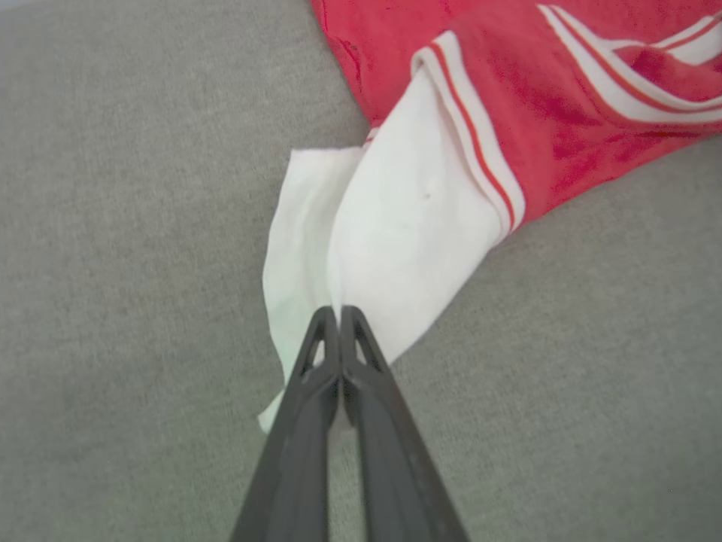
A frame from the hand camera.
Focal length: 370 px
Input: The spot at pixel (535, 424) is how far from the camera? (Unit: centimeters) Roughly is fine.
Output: about 18cm
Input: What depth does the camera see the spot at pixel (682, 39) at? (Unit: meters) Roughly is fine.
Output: about 0.21m
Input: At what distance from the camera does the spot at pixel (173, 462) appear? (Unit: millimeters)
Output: about 158mm
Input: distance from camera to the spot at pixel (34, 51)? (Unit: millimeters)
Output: about 219mm
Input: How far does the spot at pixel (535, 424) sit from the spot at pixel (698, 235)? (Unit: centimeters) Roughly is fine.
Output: about 14cm
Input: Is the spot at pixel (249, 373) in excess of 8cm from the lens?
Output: yes
